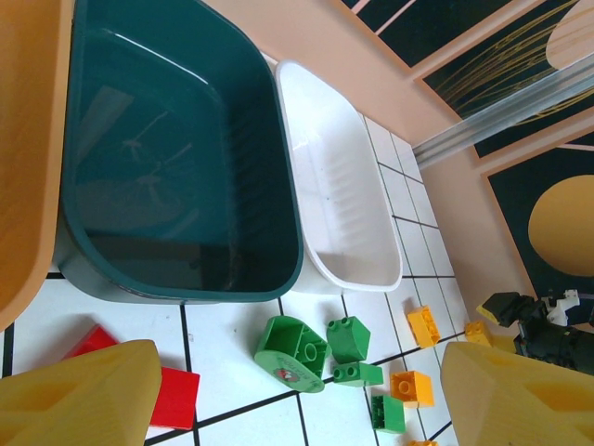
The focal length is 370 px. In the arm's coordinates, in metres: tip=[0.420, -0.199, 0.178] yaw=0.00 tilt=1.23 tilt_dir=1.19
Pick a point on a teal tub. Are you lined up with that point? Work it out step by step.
Teal tub: pixel (168, 150)
Going straight down, the gripper lands at: (64, 415)
Gap right in the picture: about 0.010 m
Gap up in the picture: about 0.194 m
Picture right, in the arm's axes = (cos(yaw), sin(yaw)) = (cos(0.00), sin(0.00)) = (1.000, 0.000)
Picture up, in the arm's axes = (-sin(yaw), cos(yaw)) = (0.000, 1.000)
Move = gap right * picture right + gap up * picture up = 0.010 * (1.000, 0.000) + 0.194 * (0.000, 1.000) = (0.010, 0.194) m
New position = tip + move = (0.420, -0.199) + (0.010, 0.194) = (0.430, -0.005) m
Distance to move = sqrt(0.010^2 + 0.194^2) = 0.194 m
Lined up (within 0.02 m)? 0.194 >= 0.02, so no
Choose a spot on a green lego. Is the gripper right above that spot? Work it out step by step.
Green lego: pixel (292, 348)
Going straight down, the gripper lands at: (64, 415)
Gap right in the picture: about 0.127 m
Gap up in the picture: about 0.053 m
Picture right, in the arm's axes = (cos(yaw), sin(yaw)) = (cos(0.00), sin(0.00)) = (1.000, 0.000)
Picture up, in the arm's axes = (-sin(yaw), cos(yaw)) = (0.000, 1.000)
Move = gap right * picture right + gap up * picture up = 0.127 * (1.000, 0.000) + 0.053 * (0.000, 1.000) = (0.127, 0.053) m
New position = tip + move = (0.420, -0.199) + (0.127, 0.053) = (0.547, -0.146) m
Distance to move = sqrt(0.127^2 + 0.053^2) = 0.138 m
Lined up (within 0.02 m)? 0.138 >= 0.02, so no
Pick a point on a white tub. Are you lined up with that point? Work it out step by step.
White tub: pixel (339, 205)
Going straight down, the gripper lands at: (64, 415)
Gap right in the picture: about 0.229 m
Gap up in the picture: about 0.254 m
Picture right, in the arm's axes = (cos(yaw), sin(yaw)) = (cos(0.00), sin(0.00)) = (1.000, 0.000)
Picture up, in the arm's axes = (-sin(yaw), cos(yaw)) = (0.000, 1.000)
Move = gap right * picture right + gap up * picture up = 0.229 * (1.000, 0.000) + 0.254 * (0.000, 1.000) = (0.229, 0.254) m
New position = tip + move = (0.420, -0.199) + (0.229, 0.254) = (0.649, 0.055) m
Distance to move = sqrt(0.229^2 + 0.254^2) = 0.342 m
Lined up (within 0.02 m)? 0.342 >= 0.02, so no
